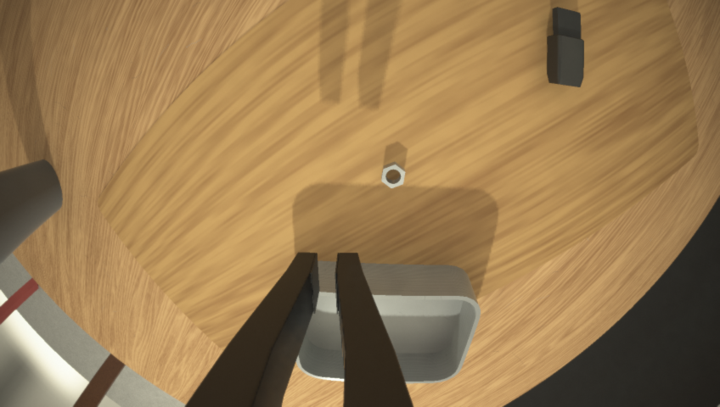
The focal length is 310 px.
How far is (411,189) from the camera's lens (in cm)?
18.5

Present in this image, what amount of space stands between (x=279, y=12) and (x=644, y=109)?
25.5cm

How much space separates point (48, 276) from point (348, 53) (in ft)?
1.64

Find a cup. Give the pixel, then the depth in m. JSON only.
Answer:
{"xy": [27, 203], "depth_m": 0.160}

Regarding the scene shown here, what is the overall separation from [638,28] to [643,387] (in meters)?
0.48

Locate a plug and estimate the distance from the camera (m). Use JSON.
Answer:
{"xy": [565, 49], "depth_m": 0.128}

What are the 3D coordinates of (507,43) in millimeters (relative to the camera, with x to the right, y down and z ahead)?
(84, -92, 145)

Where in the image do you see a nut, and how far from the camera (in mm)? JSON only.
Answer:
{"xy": [393, 182], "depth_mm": 179}

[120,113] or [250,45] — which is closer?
[250,45]

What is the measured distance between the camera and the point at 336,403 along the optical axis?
29.2 centimetres

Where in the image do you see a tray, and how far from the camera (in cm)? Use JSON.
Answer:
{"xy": [408, 323], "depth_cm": 22.7}

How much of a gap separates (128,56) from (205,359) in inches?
11.99

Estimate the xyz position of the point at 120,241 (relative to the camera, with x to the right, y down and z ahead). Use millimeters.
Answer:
(-224, 35, 224)

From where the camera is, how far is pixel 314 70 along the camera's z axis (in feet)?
0.53

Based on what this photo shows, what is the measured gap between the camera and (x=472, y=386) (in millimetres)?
268

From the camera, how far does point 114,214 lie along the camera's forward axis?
0.694 ft

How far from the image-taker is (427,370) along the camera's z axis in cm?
22.4

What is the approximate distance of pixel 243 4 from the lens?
0.478 ft

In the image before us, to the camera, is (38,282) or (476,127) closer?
(476,127)

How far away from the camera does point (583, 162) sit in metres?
0.17

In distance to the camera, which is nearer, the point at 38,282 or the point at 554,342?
the point at 554,342
